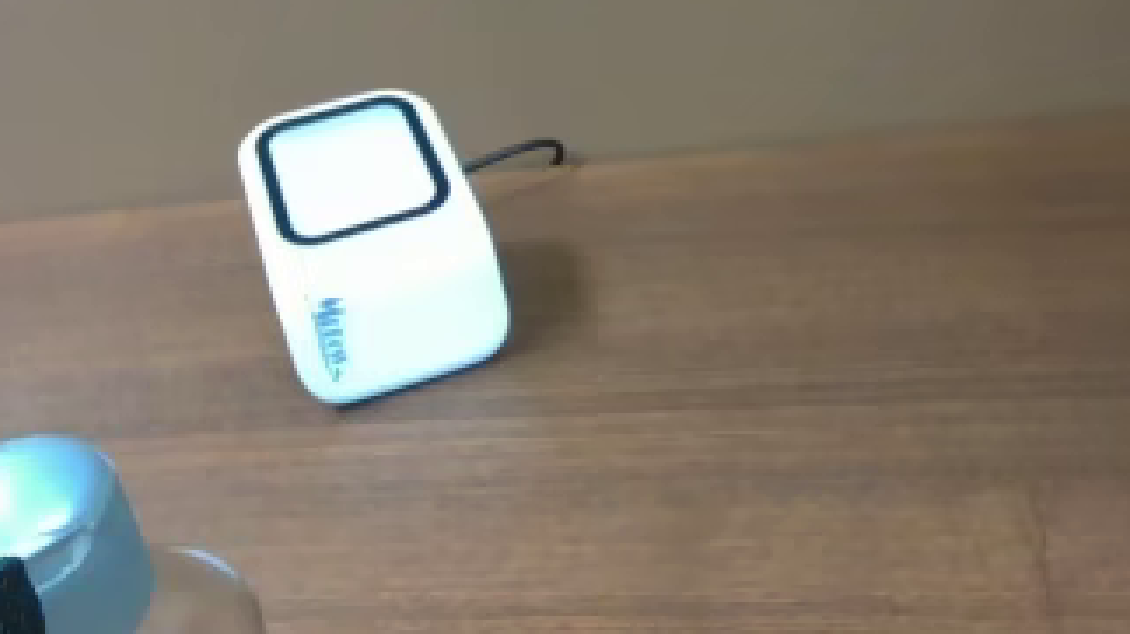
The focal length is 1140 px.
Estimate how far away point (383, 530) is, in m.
0.390
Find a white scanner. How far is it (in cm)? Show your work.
Pixel: (376, 246)
Edges: (269, 274), (476, 209)
Apparent span = √((476 - 269)² + (274 - 209)²) = 217 px
True span ≈ 8.7 cm
Depth = focal length · true span / apparent span = 1140 · 8.7 / 217 = 45.7 cm
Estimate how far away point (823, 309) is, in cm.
46.6
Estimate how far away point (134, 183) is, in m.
0.677
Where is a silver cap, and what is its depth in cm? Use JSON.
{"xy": [26, 499], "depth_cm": 16.0}
